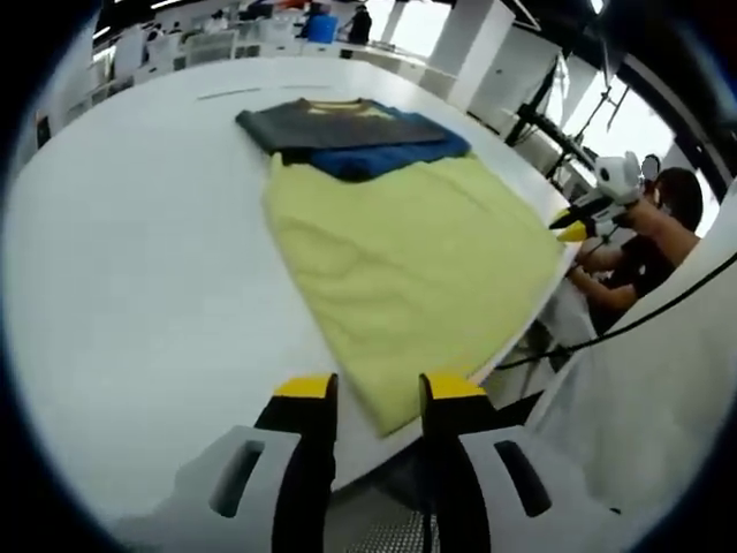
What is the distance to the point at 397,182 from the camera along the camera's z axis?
0.246m

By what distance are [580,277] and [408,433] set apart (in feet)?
2.642

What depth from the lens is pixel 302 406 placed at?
0.252 feet

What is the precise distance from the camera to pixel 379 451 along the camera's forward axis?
0.106m

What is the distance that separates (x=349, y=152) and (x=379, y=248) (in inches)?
5.31

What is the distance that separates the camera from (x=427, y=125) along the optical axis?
1.246 feet

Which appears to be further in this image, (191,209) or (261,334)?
(191,209)

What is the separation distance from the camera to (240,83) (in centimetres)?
35.2

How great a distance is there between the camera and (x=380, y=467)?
4.08 inches

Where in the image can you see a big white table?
(138, 265)

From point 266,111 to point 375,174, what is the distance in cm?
22.0

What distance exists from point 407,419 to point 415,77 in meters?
3.385

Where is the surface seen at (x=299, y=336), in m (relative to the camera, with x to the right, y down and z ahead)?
(-0.045, 0.037, 0.132)

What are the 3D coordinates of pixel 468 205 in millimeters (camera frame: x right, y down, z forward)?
(105, -78, 265)

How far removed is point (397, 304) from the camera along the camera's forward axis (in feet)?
0.533

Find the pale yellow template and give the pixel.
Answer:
(415, 265)

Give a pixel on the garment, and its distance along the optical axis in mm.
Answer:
(346, 133), 275 mm

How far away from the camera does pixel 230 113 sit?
0.261m

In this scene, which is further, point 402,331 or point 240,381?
point 402,331

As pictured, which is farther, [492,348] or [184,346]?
[492,348]
